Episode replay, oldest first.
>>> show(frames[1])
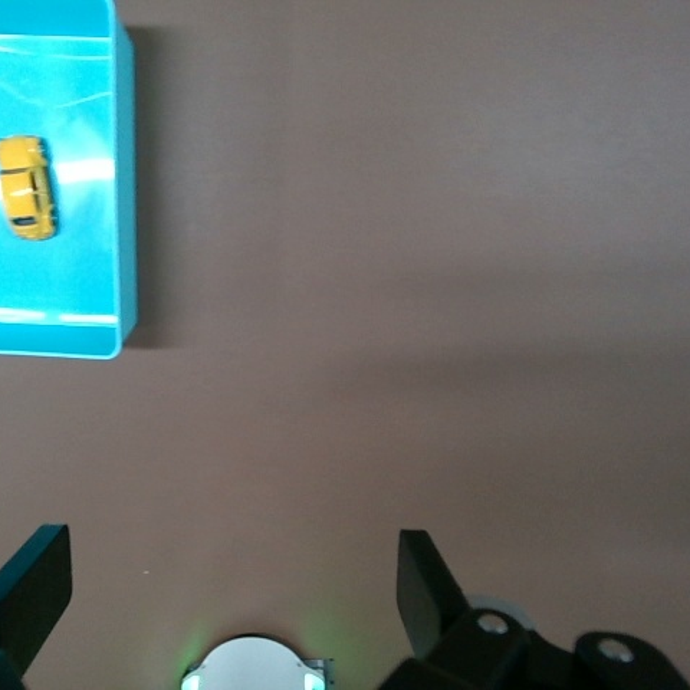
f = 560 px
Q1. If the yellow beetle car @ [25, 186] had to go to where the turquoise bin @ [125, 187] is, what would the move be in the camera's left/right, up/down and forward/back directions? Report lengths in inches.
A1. 4.3 to the right, 0.3 down, 0.8 back

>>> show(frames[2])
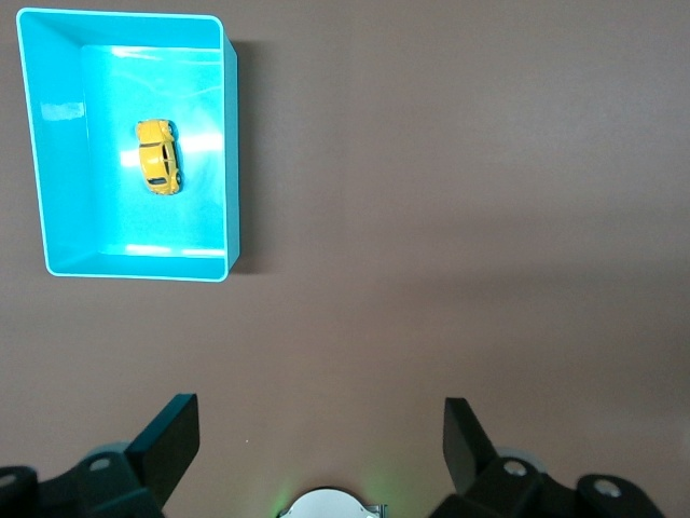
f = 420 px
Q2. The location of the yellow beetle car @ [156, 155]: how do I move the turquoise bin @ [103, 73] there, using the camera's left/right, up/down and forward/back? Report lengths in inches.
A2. 3.1 to the right, 4.7 down, 0.2 back

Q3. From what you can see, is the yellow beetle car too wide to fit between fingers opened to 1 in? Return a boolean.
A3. True

